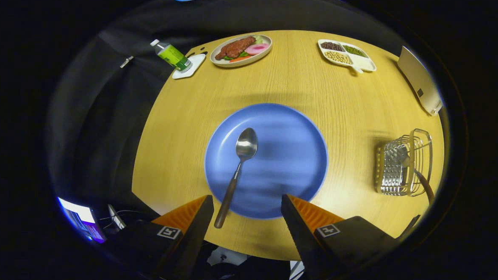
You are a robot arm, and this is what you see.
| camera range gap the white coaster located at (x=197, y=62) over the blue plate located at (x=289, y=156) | 21.1 centimeters. |
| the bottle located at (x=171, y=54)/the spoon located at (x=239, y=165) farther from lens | The bottle. |
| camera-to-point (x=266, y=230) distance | 18.9 centimeters. |
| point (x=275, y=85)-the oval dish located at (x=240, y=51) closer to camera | Point (x=275, y=85). |
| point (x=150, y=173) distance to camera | 32.6 centimeters. |
